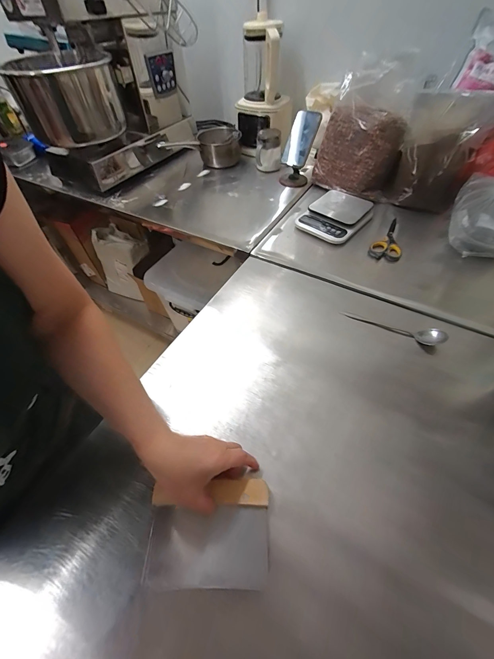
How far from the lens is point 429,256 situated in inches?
25.66

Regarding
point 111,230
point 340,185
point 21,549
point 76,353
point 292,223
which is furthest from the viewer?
point 111,230

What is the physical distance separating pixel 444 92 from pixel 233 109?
88.7 cm

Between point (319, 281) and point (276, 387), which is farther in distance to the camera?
point (319, 281)

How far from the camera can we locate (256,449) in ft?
1.348

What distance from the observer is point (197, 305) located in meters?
1.032

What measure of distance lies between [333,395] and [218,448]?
0.228 m

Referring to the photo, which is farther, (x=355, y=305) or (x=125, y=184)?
(x=125, y=184)

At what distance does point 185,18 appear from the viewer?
35.82 inches

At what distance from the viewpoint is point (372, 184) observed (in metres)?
0.784

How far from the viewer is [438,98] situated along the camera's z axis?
2.087ft

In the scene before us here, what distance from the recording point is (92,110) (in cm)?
80.3

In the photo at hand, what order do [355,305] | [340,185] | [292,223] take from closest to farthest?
[355,305]
[292,223]
[340,185]

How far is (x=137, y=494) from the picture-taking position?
37.9 cm

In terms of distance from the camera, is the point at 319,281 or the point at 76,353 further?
the point at 319,281

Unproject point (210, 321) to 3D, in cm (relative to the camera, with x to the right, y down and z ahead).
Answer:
(-7.5, -1.7, 56.7)

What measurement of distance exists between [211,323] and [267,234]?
316mm

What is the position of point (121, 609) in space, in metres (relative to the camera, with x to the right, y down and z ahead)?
(-0.141, 0.316, 0.312)

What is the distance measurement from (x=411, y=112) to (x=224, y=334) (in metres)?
0.724

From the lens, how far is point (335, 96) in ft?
2.832

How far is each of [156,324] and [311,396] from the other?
1.150 meters

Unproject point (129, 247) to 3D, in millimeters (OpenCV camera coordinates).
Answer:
(-583, -406, 1367)

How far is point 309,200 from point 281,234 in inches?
8.14
